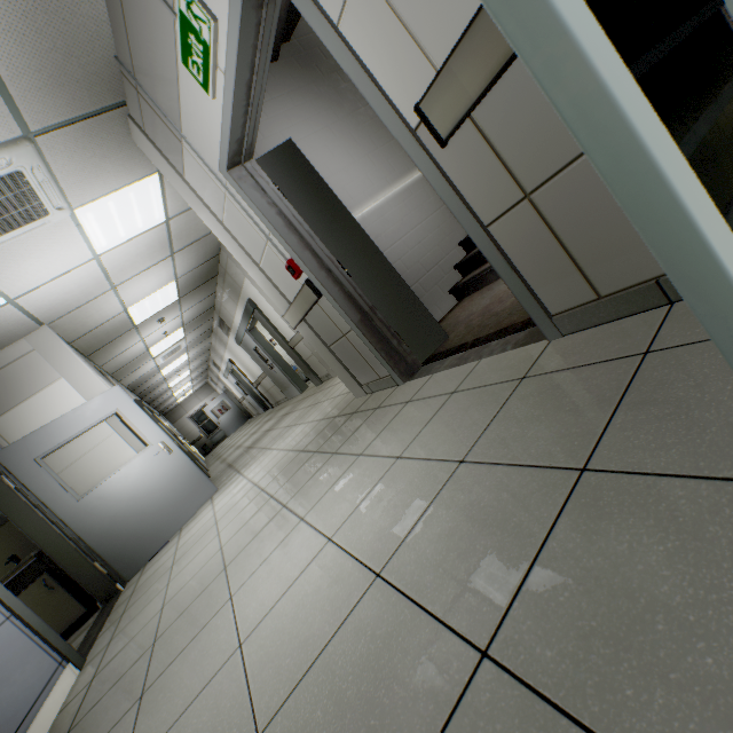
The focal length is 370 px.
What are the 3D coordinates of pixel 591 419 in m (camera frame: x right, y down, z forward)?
(0.67, 0.16, 1.09)

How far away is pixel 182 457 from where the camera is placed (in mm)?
5180

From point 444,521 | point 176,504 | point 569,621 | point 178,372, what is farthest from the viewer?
point 178,372

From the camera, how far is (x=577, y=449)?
3.38ft

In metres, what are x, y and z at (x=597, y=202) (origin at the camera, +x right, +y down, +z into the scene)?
(0.79, -0.57, 1.26)

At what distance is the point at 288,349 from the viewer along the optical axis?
8.02 m

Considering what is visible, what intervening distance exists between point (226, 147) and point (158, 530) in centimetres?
447

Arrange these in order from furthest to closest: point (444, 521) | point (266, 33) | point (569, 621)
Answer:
point (266, 33) > point (444, 521) > point (569, 621)

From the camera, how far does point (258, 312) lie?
7.74m

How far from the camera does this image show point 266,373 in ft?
35.2

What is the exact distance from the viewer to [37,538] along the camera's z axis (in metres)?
3.98

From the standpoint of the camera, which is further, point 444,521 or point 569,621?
point 444,521

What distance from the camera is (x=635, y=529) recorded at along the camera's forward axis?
738 mm

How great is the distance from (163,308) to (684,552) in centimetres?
850

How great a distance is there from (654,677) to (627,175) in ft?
2.42

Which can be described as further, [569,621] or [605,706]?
[569,621]

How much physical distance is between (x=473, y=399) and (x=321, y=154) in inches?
139

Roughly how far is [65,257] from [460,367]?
15.1ft

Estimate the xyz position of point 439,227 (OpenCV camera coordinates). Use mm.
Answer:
(903, -1728, 4551)

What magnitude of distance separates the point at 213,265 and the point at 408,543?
7531 mm

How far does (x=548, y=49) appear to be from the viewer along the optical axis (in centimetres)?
50

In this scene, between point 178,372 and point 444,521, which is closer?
point 444,521

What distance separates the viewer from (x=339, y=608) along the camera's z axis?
119 centimetres
